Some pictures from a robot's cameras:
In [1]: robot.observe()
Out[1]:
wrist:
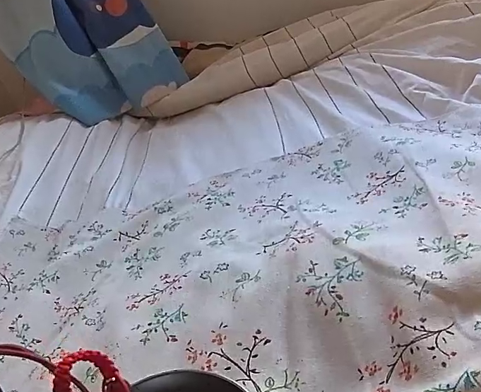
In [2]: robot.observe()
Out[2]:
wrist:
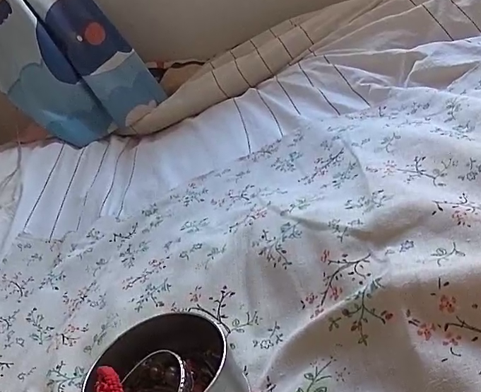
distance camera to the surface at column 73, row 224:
72.4 centimeters
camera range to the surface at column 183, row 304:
35.4 centimeters
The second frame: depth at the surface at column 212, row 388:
21.6 centimeters
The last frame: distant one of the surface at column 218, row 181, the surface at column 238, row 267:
the surface at column 218, row 181
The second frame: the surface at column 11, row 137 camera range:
125.9 centimeters
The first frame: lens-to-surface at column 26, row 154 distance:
73.9 centimeters
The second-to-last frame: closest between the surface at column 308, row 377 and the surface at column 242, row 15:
the surface at column 308, row 377
